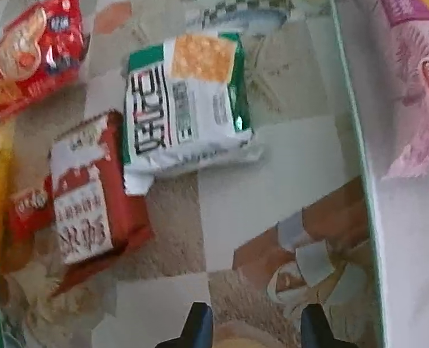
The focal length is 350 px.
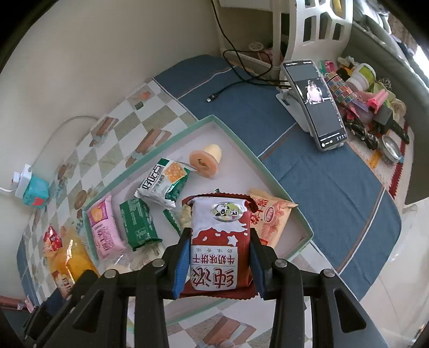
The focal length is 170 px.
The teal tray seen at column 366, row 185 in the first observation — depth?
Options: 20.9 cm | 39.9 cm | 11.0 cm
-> 11.0 cm
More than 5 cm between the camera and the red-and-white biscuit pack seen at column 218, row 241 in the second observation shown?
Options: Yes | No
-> Yes
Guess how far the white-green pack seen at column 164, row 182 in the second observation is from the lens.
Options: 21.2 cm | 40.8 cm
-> 21.2 cm
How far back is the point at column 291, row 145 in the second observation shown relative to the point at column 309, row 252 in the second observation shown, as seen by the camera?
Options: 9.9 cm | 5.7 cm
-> 5.7 cm
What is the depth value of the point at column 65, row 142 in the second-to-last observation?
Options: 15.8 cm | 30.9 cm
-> 15.8 cm
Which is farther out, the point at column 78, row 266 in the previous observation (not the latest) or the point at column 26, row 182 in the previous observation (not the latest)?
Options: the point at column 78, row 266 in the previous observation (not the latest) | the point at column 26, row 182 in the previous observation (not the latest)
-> the point at column 26, row 182 in the previous observation (not the latest)
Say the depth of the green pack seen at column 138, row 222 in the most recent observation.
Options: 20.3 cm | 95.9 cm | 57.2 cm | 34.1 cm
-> 20.3 cm
